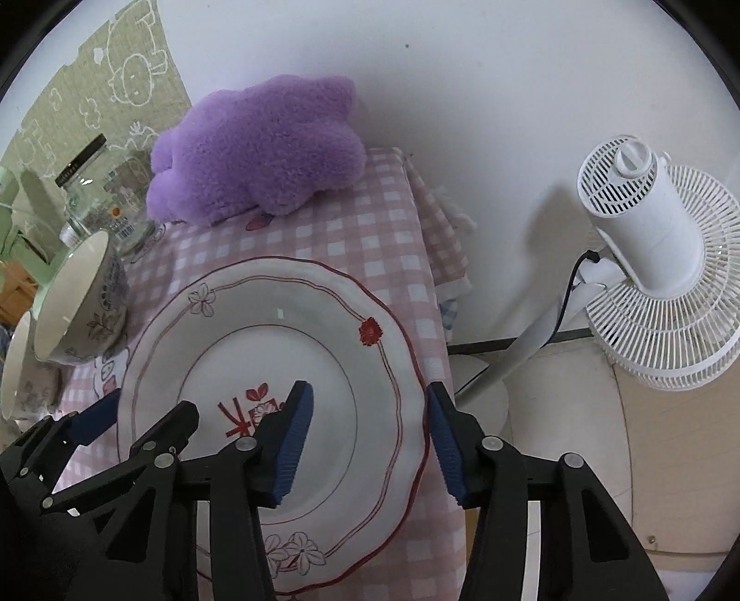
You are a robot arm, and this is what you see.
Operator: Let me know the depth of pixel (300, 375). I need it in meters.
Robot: Roughly 0.153 m from the viewpoint.
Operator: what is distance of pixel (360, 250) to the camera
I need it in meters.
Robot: 0.194 m, roughly.
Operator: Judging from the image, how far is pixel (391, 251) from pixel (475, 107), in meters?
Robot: I get 0.210 m.
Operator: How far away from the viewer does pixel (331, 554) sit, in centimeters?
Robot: Close to 8.6 cm.
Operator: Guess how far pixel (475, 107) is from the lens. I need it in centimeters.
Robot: 22.9 cm from the camera.
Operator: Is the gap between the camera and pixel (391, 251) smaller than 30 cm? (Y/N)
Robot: Y.
